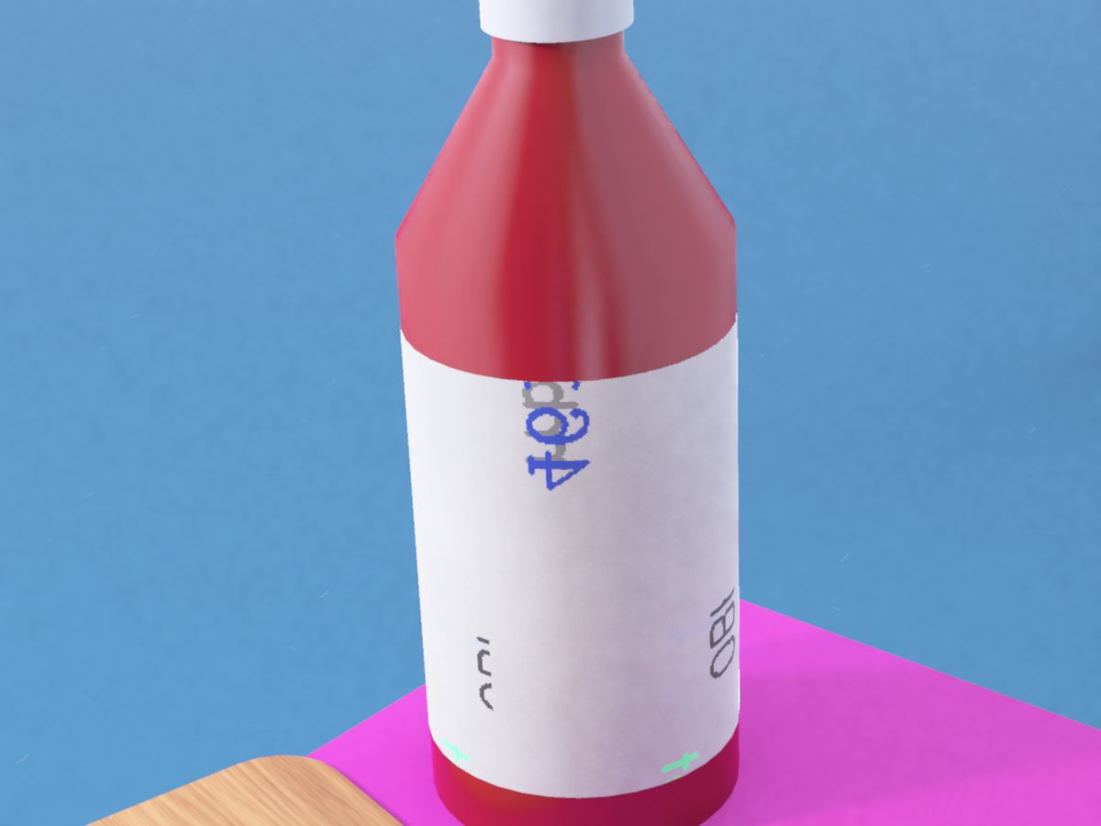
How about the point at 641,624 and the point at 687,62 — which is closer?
the point at 641,624

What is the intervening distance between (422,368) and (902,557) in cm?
165.5

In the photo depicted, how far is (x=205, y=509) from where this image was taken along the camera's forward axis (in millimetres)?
2211

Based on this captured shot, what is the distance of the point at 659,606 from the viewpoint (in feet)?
1.517

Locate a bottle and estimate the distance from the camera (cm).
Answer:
(573, 440), 44.3 cm

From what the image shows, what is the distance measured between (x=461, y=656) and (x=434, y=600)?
0.013 metres

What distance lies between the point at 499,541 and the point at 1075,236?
2.451 m

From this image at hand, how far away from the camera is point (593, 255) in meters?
0.431

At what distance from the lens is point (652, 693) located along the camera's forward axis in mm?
470

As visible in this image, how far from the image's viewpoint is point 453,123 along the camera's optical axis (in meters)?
3.334

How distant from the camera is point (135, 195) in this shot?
3092 mm

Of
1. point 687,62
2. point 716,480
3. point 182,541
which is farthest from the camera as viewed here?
point 687,62

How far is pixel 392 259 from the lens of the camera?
282.5cm

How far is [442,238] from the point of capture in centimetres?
44.1

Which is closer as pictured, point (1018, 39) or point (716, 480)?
point (716, 480)

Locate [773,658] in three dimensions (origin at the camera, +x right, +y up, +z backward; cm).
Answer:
(5.5, -6.0, -55.5)

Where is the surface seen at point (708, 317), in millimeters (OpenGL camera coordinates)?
(31, 19, -447)

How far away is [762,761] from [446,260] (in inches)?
5.85
